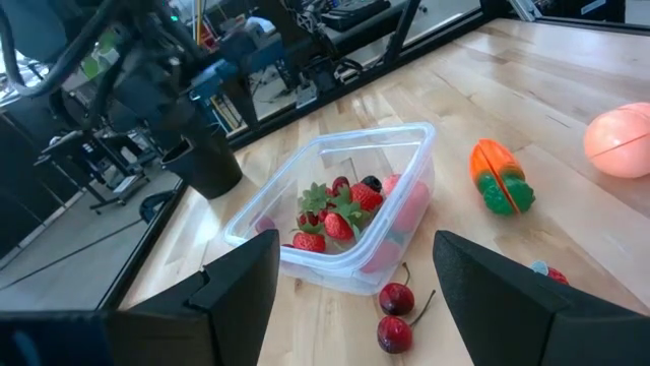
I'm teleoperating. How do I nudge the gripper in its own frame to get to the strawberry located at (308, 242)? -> Left by 2.9 cm, down by 9.9 cm and forward by 17.4 cm
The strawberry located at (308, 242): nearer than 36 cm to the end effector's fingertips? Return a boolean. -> True
